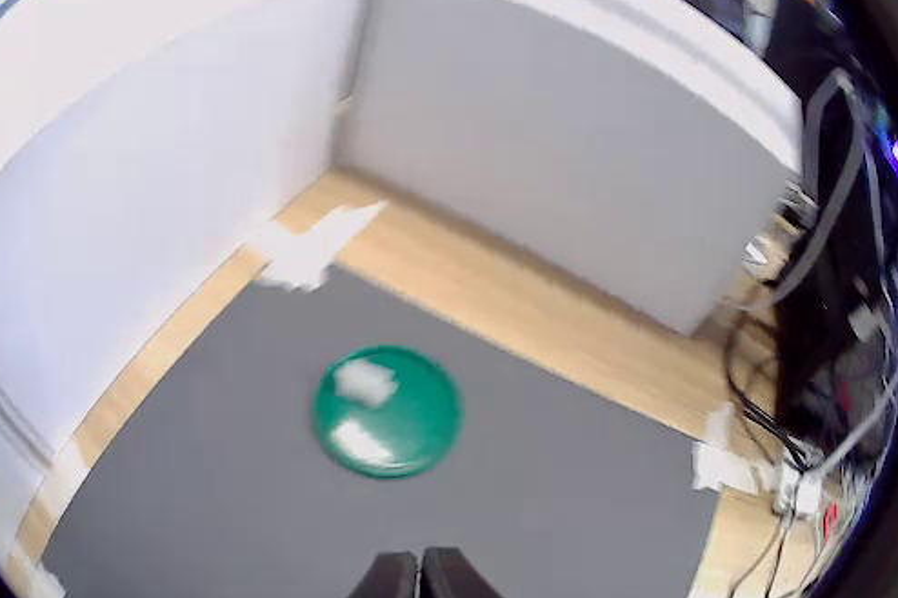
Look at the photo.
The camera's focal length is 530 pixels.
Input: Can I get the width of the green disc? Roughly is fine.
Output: roughly 9 cm
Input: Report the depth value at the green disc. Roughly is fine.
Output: roughly 29 cm
